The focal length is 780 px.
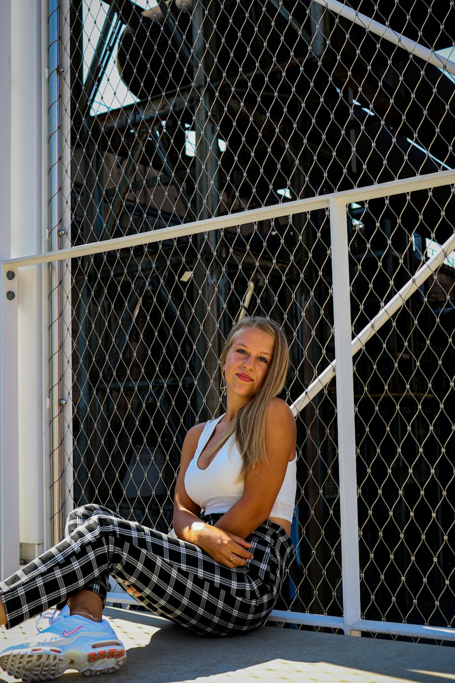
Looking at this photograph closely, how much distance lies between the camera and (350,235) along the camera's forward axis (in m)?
6.69

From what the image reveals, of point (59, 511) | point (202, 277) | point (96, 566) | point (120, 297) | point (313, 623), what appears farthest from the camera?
point (120, 297)

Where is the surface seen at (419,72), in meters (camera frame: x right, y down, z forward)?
(1.24, -1.74, 5.07)

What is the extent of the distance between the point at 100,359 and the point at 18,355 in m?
3.18

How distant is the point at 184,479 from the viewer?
207 cm

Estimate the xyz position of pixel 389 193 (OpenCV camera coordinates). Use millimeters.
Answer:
(420, -383, 2022)

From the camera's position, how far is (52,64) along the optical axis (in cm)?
294

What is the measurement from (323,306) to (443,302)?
11.6 ft

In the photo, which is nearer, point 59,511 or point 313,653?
point 313,653

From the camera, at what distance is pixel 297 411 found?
2.56 m

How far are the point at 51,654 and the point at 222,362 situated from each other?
36.4 inches

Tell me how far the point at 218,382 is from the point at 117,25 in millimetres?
2544

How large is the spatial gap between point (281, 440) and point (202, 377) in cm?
340

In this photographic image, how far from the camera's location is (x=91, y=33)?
444cm

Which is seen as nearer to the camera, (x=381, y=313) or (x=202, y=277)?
(x=381, y=313)

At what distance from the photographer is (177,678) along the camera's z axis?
1578mm

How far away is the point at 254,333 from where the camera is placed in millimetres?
2055

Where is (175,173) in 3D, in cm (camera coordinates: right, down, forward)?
(-38, -121, 566)

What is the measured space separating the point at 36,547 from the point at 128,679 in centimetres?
116

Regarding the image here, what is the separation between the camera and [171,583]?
5.65 feet

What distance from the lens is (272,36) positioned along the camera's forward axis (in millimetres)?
5475

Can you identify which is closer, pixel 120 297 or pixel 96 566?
pixel 96 566

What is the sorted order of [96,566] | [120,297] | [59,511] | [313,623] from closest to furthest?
[96,566] < [313,623] < [59,511] < [120,297]
